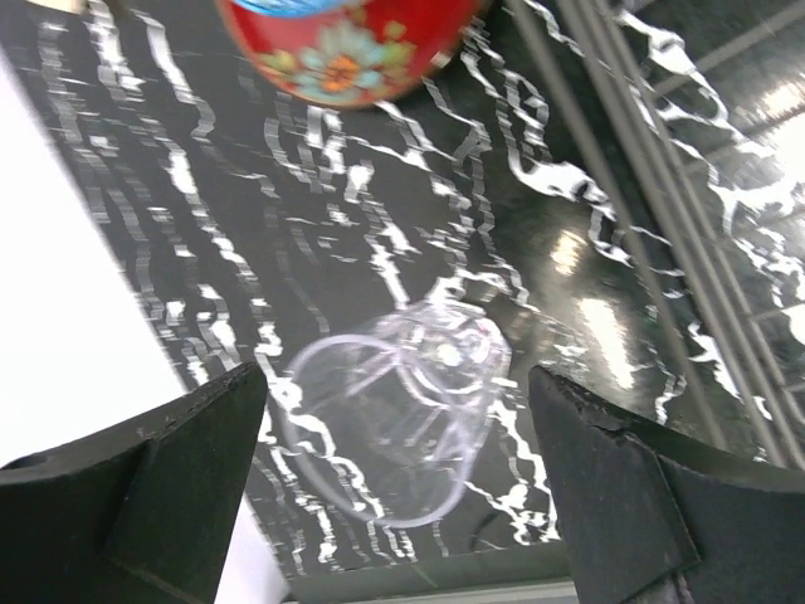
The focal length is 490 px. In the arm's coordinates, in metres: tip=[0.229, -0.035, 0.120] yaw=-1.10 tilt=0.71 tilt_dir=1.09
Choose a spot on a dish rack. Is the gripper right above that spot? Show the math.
Dish rack: pixel (591, 22)
Spot straight below the gripper: (500, 286)
Error right in the image ≈ 0.030 m
Error up in the image ≈ 0.116 m
Image right, in the arm's axes = (cos(yaw), sin(yaw)) = (cos(-1.10), sin(-1.10)) = (0.454, -0.891)
Image up, in the arm's axes = (-sin(yaw), cos(yaw)) = (0.891, 0.454)
Move = error right × image right + error up × image up = 0.030 × (0.454, -0.891) + 0.116 × (0.891, 0.454) = (0.117, 0.026) m
New position = tip + move = (0.229, -0.035) + (0.117, 0.026) = (0.346, -0.009) m
Distance to move = √(0.117² + 0.026²) = 0.120 m
Lined up (within 0.02 m)? 0.120 ≥ 0.02, so no
